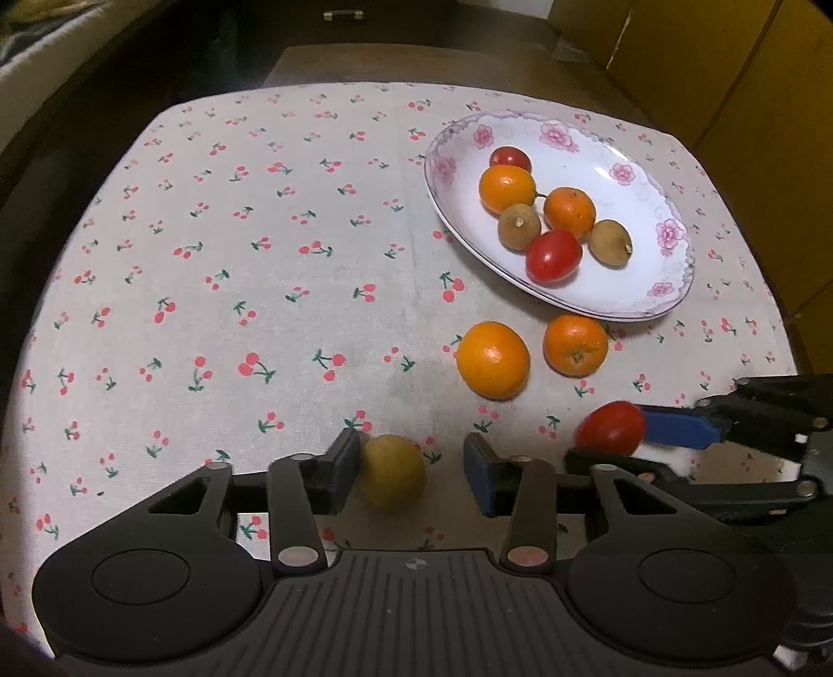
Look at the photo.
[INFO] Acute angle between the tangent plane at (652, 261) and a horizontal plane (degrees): 35
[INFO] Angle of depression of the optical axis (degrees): 62
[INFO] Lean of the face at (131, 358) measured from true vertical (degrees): 90
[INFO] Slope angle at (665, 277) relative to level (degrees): 53
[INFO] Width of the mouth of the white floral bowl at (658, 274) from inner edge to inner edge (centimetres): 17.6
